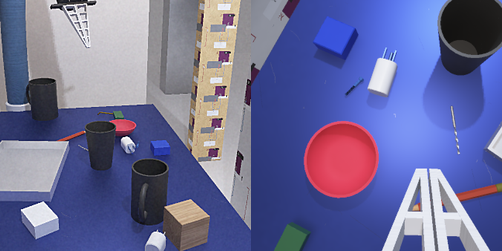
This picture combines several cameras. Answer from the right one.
Input: how far in front of the tool tip is the bolt, along the approach
Options: 13.2cm | 26.3cm
Output: 26.3cm
Input: Q: lateral offset of the bolt from the end effector's fingertips.
Options: 7.7cm to the left | 7.7cm to the right
Output: 7.7cm to the left
Input: how to center the jaws on the block at x=287, y=250? left or right, up or down, how much
Options: 14.6cm to the left, 21.0cm down | 14.6cm to the right, 21.0cm up | 14.6cm to the right, 21.0cm down | 14.6cm to the left, 21.0cm up
Output: 14.6cm to the left, 21.0cm down
Input: For the fingers to point straight at the cup at x=471, y=30, how much horizontal and vertical travel is needed?
Options: 6.8cm to the right, 1.7cm up | 6.8cm to the left, 1.7cm up
Output: 6.8cm to the right, 1.7cm up
Input: In this wrist-cam shot, is the drill bit on the left or the right side of the fingers?
Options: right | left
Output: right
Input: Please state the horizontal and vertical adjustment that aligns the gripper's axis with the pencil.
Options: 6.8cm to the left, 15.8cm up | 6.8cm to the left, 15.8cm down | 6.8cm to the right, 15.8cm down | 6.8cm to the right, 15.8cm up
Output: 6.8cm to the right, 15.8cm down
Input: What distance is the bowl from the robot's fingertips?
Options: 49.6cm | 26.6cm
Output: 26.6cm
